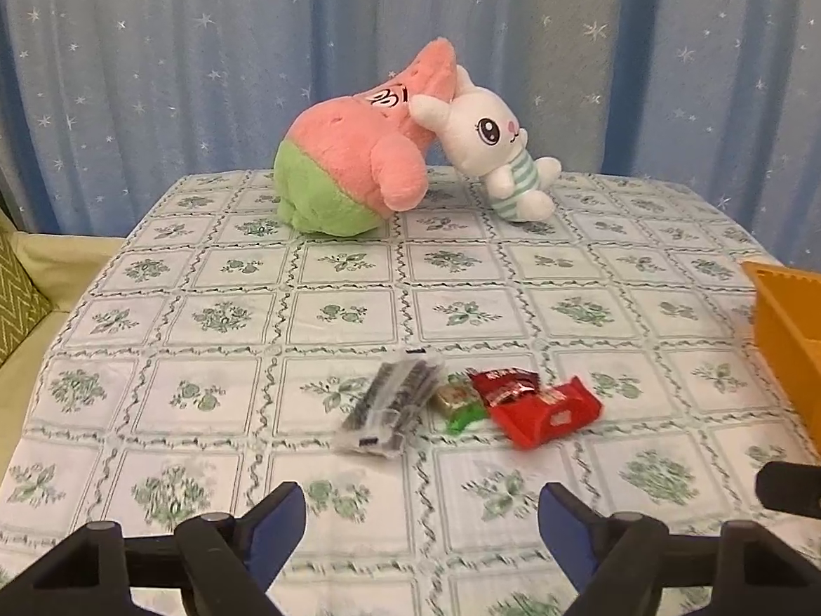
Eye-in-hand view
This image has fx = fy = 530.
(1) Width of the red packet seen at [544, 416] please. In m, please. Reply in plain English.
Solution: Roughly 0.030 metres.
(2) Compare the white bunny plush seen at [478, 130] with the red packet seen at [544, 416]: which one is closer to the camera? Reply in plain English.
Solution: The red packet is nearer the lens.
(3) How far into the scene is the pink-and-green plush seen at [350, 162], counting from the camera? In m, please. Reply in plain English.
Solution: Roughly 0.451 metres.
